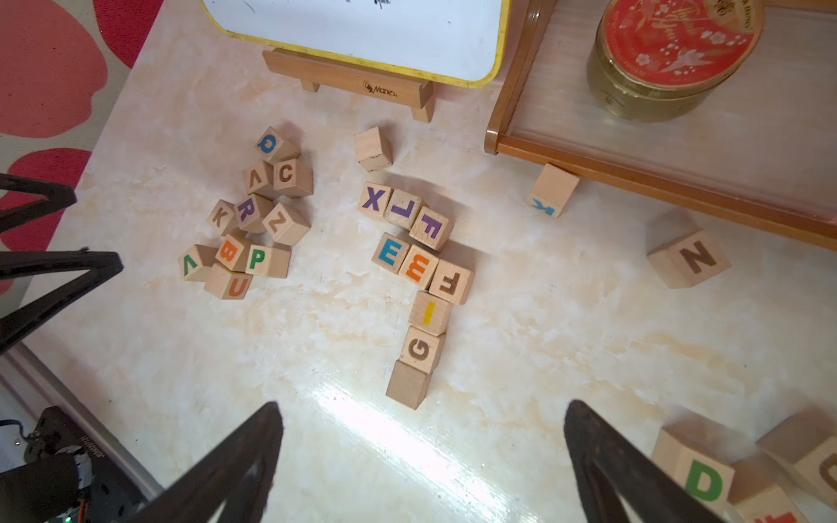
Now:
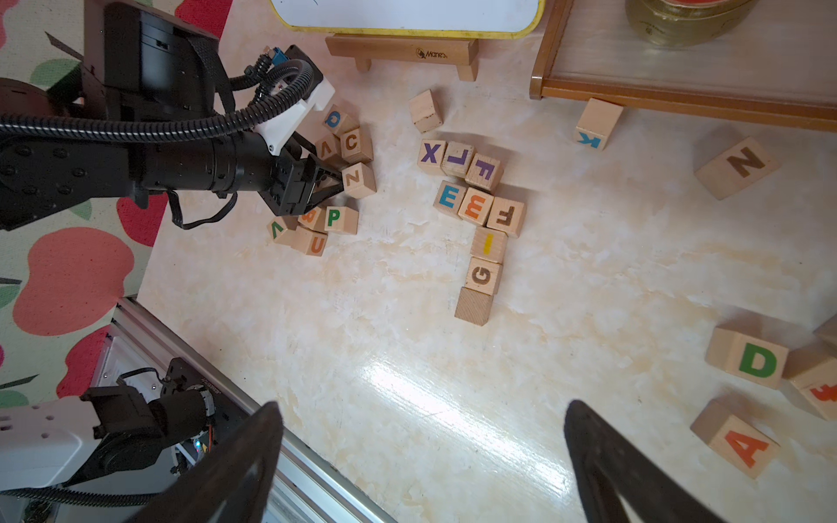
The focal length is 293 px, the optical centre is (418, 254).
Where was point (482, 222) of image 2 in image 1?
[424, 286]
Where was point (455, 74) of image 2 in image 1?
[409, 112]
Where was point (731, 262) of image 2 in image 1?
[679, 357]
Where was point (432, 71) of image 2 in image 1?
[385, 104]
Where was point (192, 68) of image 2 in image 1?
moved
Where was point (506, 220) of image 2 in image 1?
[450, 288]
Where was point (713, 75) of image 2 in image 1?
[668, 155]
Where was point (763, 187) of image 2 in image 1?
[712, 280]
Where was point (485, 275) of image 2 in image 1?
[423, 349]
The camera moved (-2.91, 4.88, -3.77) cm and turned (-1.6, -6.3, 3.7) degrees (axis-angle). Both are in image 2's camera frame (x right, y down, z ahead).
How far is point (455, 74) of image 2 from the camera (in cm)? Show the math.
In image 1: (409, 112)
Lens distortion: small, but non-square pixels can throw off triangulation
Estimated depth: about 35.9 cm
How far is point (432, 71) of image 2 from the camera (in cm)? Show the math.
In image 1: (385, 104)
Lens distortion: small, but non-square pixels can throw off triangulation
Estimated depth: about 37.2 cm
